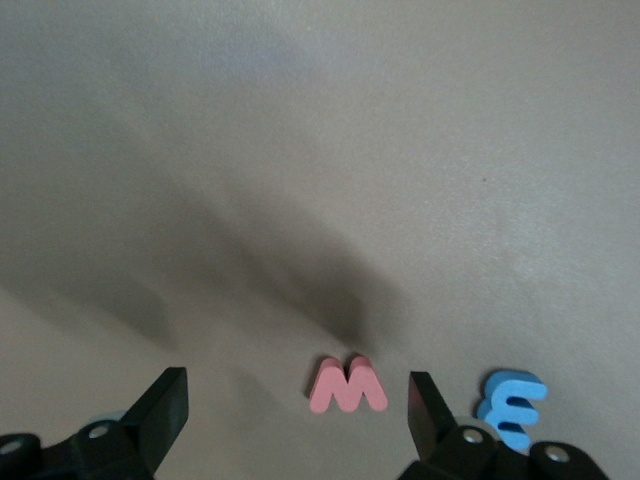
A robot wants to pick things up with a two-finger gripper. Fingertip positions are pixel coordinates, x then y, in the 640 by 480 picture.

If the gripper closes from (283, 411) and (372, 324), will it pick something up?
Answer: No

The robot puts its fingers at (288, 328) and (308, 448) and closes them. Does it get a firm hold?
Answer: No

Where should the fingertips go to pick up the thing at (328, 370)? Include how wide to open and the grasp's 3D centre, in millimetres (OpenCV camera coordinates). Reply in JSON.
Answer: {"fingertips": [[347, 336], [349, 422]], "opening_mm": 46, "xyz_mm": [12, 64, 181]}

